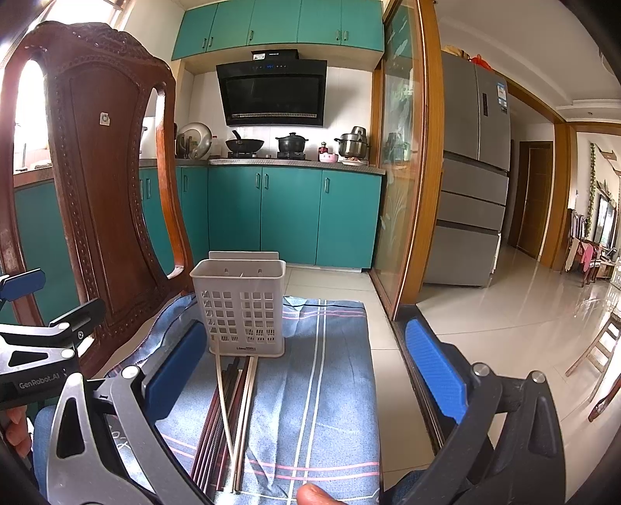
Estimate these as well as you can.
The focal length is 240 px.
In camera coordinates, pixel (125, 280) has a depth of 32 cm.
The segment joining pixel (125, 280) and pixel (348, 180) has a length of 147 cm.
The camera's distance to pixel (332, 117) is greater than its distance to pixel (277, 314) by 149 cm.
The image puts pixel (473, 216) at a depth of 143 cm.
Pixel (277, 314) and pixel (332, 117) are 197 cm apart.
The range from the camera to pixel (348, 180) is 156 cm.
